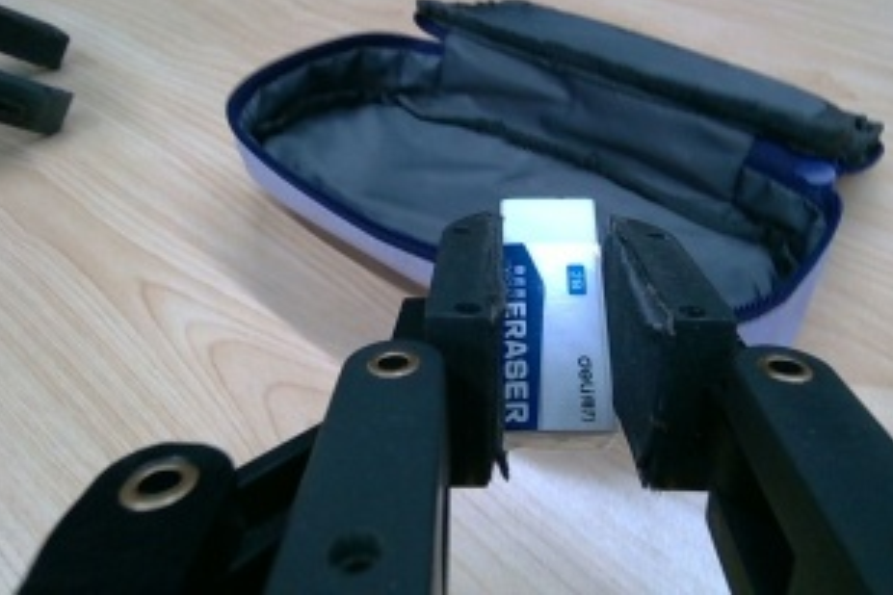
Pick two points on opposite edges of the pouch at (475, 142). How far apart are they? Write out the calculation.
Real span: about 21.9 cm
Edge pixels: (232, 98), (838, 208)
Span in pixels = sqrt((838 - 232)^2 + (208 - 98)^2) = 616 px
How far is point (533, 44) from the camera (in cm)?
27.0
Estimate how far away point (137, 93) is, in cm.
33.5
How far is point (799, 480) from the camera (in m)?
0.056
